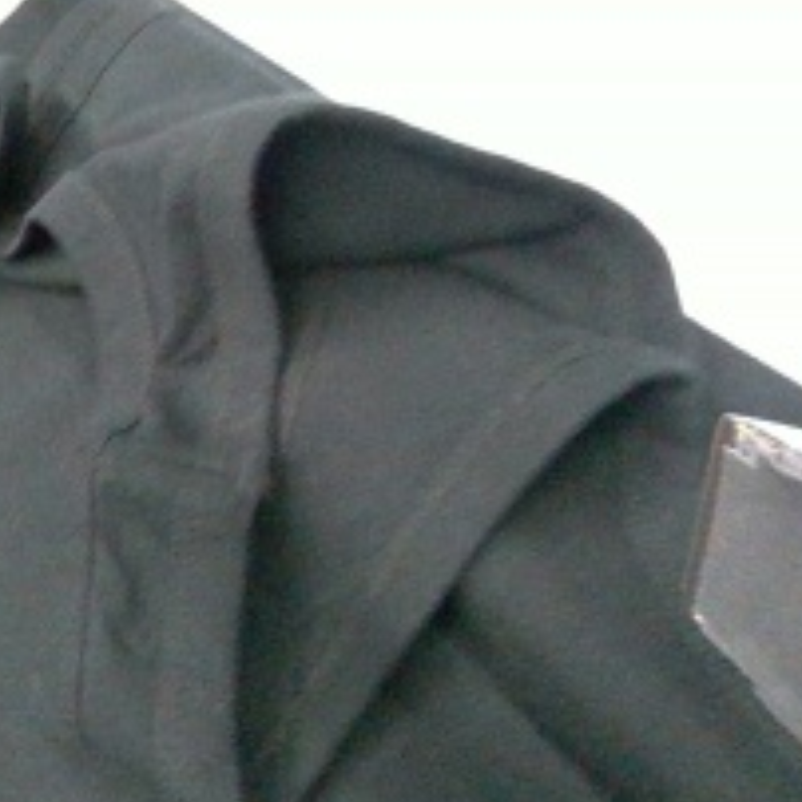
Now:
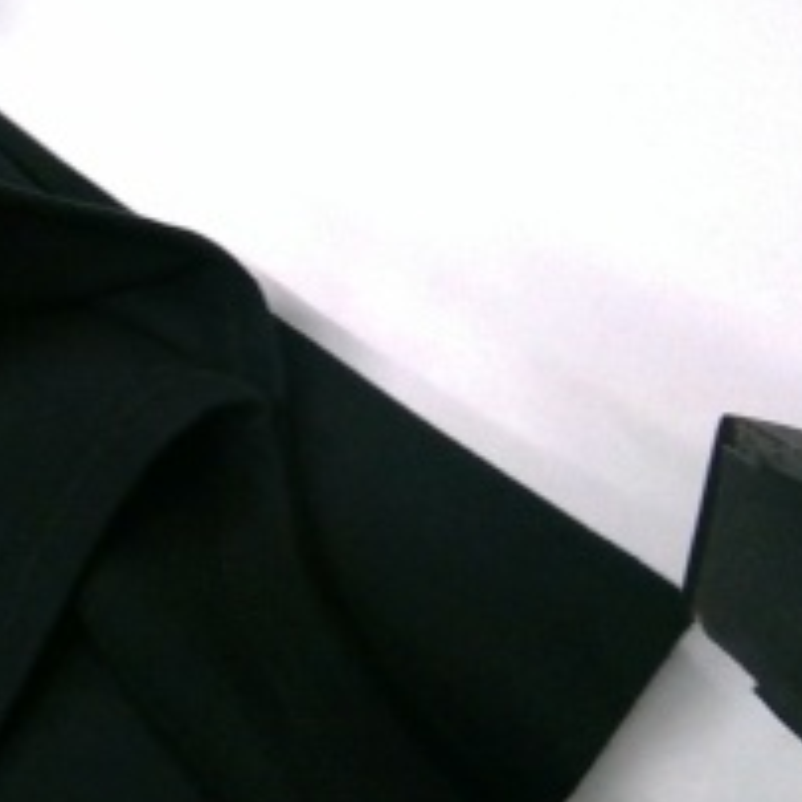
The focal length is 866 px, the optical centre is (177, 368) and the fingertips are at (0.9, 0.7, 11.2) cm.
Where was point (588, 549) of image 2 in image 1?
out of view
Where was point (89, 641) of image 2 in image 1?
[464, 621]
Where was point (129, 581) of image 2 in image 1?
[524, 561]
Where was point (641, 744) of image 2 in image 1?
out of view
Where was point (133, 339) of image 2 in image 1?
[500, 300]
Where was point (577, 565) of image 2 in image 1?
out of view
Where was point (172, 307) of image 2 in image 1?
[547, 269]
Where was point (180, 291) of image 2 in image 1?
[552, 252]
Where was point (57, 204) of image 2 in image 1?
[449, 145]
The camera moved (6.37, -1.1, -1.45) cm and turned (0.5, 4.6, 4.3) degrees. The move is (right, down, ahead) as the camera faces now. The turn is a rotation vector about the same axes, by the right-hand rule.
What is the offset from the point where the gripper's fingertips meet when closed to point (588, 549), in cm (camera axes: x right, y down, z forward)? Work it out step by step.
In image 1: out of view, so can't triangulate
Depth by eye ≈ 15.9 cm
Right of the camera = (x - centre x) * depth / focal length = (588 - 177) * 15.9 / 866 = 7.5 cm
Down from the camera = (y - centre y) * depth / focal length = (549 - 368) * 15.9 / 866 = 3.3 cm
Offset = (right, down, depth) - fingertips = (7.5, 3.3, 15.9) - (0.9, 0.7, 11.2) = (6.6, 2.6, 4.7) cm
If I closed now, would that point be between the fingertips? no
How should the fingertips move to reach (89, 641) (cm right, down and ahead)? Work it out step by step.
In image 1: (464, 621)
Lens distortion: small
With the camera's turn undone = (464, 621) rotated by (-0.5, -4.6, -4.3) degrees = (407, 604)
Shift in x = 407 - 89 = 318 px
Pixels from centre = 407 - 177 = 230 px
Depth = (focal length * move right - pixels from centre * move ahead) / shift = (866 * 6.37 - 230 * (-1.45)) / 318 = (5516.42 - (-333.5)) / 318 = 5849.92 / 318 = 18.4 cm
Right of the camera = (x - centre x) * depth / focal length = (89 - 177) * 18.4 / 866 = -1.9 cm
Down from the camera = (y - centre y) * depth / focal length = (641 - 368) * 18.4 / 866 = 5.8 cm
Offset = (right, down, depth) - fingertips = (-1.9, 5.8, 18.4) - (0.9, 0.7, 11.2) = (-2.8, 5.1, 7.2) cm
If I closed now, would that point be between the fingertips? no
